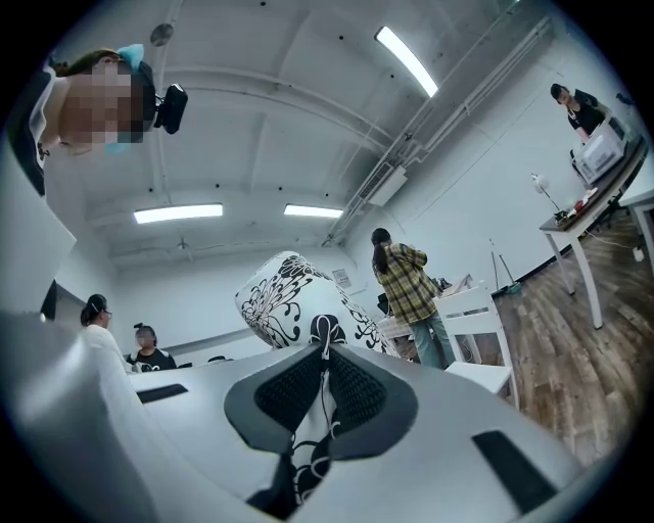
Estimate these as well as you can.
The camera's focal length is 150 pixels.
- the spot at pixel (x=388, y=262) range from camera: 1.27 m
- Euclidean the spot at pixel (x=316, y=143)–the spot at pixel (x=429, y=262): 3.07 m
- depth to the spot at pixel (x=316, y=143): 2.08 m
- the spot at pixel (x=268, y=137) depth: 1.71 m
